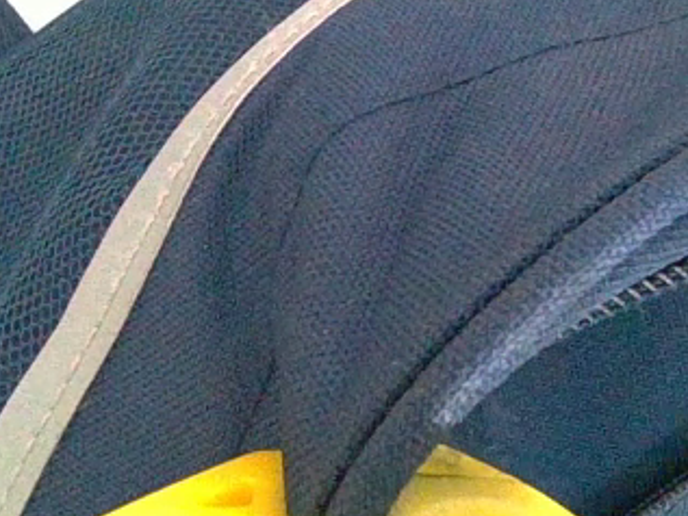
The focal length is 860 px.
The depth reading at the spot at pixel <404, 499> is 3.0 inches.
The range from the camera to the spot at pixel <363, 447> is 2.9 inches.
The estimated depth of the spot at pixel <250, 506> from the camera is 3.0 inches.
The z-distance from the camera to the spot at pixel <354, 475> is 2.9 inches.
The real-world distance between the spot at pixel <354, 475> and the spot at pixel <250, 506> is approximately 0.4 inches.
